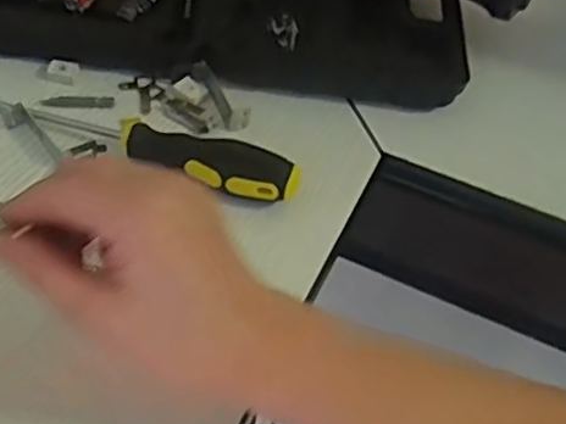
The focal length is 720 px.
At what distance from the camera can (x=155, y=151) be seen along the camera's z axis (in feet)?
1.38

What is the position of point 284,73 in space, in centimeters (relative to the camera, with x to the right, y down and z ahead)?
(0.0, -9.5, 50.8)

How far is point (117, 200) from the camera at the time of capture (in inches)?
9.76

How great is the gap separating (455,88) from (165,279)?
0.971 ft

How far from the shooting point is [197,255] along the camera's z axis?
0.26 meters

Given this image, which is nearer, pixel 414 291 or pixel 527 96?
pixel 527 96

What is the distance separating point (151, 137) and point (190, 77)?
0.254 feet

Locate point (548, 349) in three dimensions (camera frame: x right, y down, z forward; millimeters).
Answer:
(198, 105, 582)

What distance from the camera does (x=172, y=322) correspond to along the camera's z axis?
0.26 m

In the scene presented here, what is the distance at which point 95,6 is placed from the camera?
502 millimetres

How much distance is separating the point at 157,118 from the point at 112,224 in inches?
8.80

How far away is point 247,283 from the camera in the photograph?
271 mm

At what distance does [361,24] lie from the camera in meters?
0.53

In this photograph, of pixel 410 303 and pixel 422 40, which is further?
pixel 410 303

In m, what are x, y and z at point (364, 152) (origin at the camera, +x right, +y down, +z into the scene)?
(0.049, -0.037, 0.469)

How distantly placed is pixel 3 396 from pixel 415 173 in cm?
28.3

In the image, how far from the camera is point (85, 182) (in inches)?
9.95

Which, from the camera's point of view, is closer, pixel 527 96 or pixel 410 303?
pixel 527 96

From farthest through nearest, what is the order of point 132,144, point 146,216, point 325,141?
point 325,141 > point 132,144 > point 146,216

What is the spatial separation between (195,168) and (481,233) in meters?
0.20

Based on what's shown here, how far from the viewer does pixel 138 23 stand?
1.649ft

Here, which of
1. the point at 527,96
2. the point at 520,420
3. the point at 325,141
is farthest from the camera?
the point at 527,96

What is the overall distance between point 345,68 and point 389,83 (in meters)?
0.03
